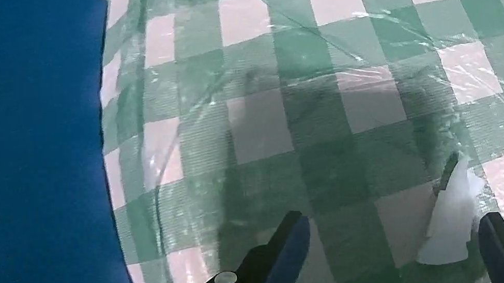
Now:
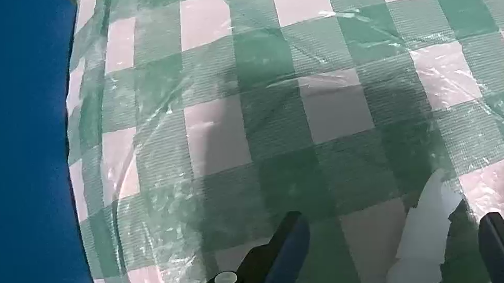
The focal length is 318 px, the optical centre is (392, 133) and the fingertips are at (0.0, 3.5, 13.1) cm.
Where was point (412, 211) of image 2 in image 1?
[441, 195]
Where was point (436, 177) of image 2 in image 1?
[462, 164]
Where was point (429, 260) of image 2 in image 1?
[456, 239]
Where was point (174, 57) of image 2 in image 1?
[216, 52]
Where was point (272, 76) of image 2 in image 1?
[311, 71]
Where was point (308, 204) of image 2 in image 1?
[346, 188]
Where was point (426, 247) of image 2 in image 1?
[453, 227]
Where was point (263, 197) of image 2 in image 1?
[305, 181]
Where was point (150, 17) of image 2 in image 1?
[188, 15]
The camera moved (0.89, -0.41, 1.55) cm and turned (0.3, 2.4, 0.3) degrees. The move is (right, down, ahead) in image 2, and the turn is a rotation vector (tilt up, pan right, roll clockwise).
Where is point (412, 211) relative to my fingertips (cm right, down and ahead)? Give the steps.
In image 1: (441, 195)
Lens distortion: small
Corrected for the turn = (441, 195) rotated by (-0.3, -2.4, -0.3) degrees = (428, 196)
Parallax in x = 428 - 412 = 16 px
Pixels from centre = 428 - 392 = 36 px
Depth = (focal length * move right - pixels from centre * move ahead) / parallax = (318 * 0.89 - 36 * 1.55) / 16 = (283.02 - 55.8) / 16 = 227.22 / 16 = 14.2 cm
Right of the camera = (x - centre x) * depth / focal length = (412 - 392) * 14.2 / 318 = 0.9 cm
Down from the camera = (y - centre y) * depth / focal length = (211 - 133) * 14.2 / 318 = 3.5 cm
From the fingertips = (right, down, depth) - fingertips = (0.9, 3.5, 14.2) - (0.0, 3.5, 13.1) = (0.9, 0.0, 1.1) cm
Between the fingers? maybe
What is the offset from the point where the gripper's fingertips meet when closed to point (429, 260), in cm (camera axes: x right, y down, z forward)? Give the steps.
In image 1: (456, 239)
Lens distortion: too large to triangulate
Estimated depth ~ 12.6 cm
Right of the camera ~ 1.6 cm
Down from the camera ~ 5.4 cm
From the fingertips = (right, down, depth) - fingertips = (1.6, 5.4, 12.6) - (0.0, 3.5, 13.1) = (1.6, 1.9, -0.5) cm
Between the fingers? maybe
